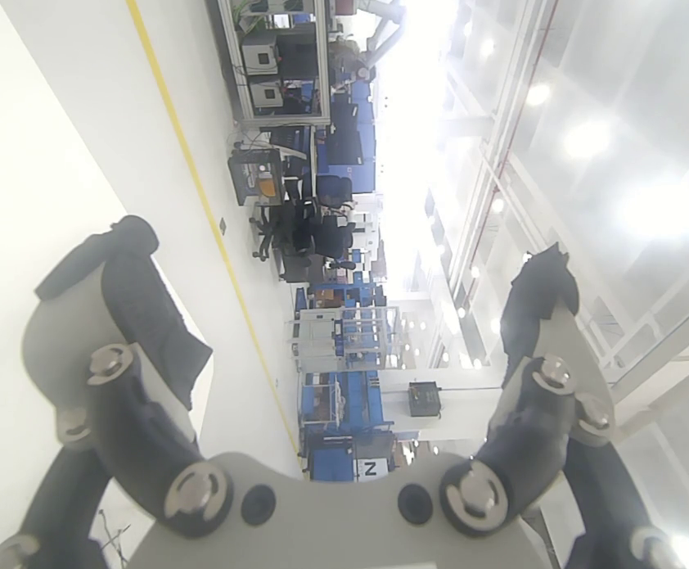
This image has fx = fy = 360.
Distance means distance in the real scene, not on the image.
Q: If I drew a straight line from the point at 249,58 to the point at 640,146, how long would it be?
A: 3.93 meters
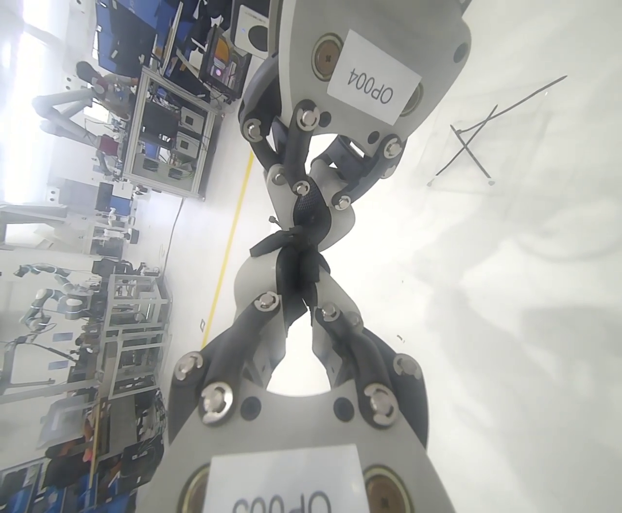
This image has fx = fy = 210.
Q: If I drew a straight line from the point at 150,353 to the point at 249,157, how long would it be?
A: 3.54 meters
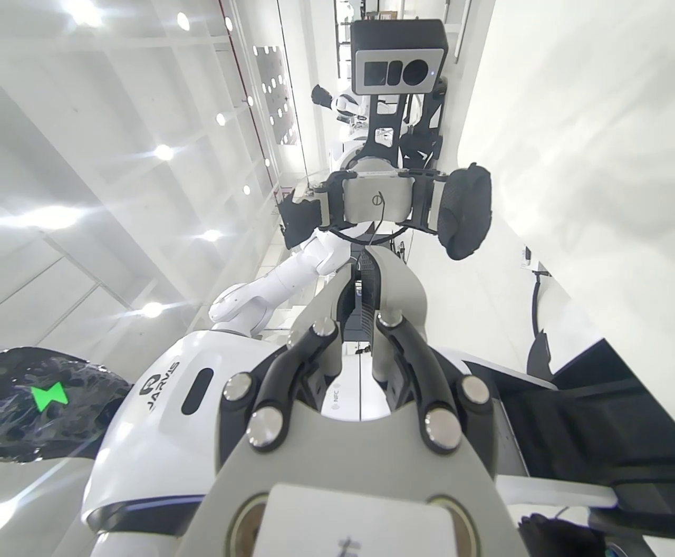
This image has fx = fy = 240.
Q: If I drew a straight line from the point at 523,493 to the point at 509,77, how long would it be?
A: 0.67 meters
